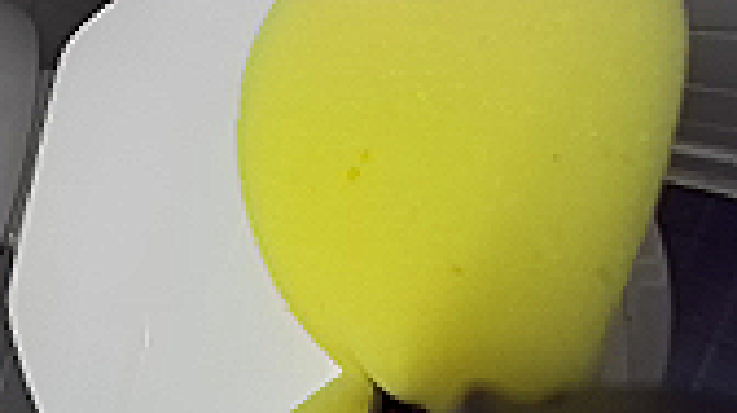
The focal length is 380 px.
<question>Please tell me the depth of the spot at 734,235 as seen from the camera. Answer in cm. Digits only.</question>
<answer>44.1</answer>
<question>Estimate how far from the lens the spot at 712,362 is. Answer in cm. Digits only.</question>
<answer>43.8</answer>
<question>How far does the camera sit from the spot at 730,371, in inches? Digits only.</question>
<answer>16.9</answer>
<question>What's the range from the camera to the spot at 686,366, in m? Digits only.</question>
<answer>0.448</answer>
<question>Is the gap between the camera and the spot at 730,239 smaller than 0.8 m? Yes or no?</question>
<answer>yes</answer>
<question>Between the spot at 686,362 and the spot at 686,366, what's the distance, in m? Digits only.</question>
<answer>0.005</answer>
